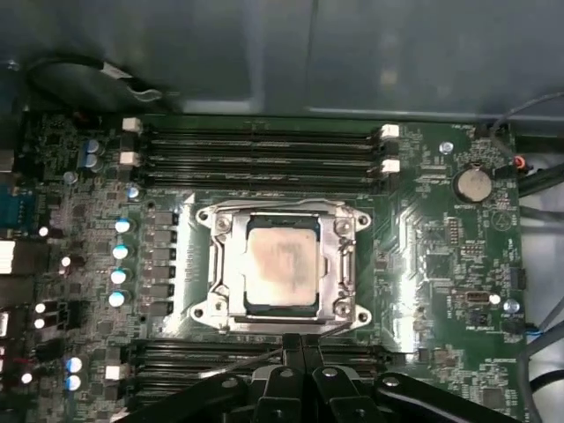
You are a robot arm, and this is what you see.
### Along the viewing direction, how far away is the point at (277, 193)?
I'd estimate 209 millimeters.

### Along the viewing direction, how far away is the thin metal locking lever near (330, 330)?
I'd estimate 197 millimeters.

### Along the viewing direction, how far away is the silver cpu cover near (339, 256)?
I'd estimate 199 millimeters.

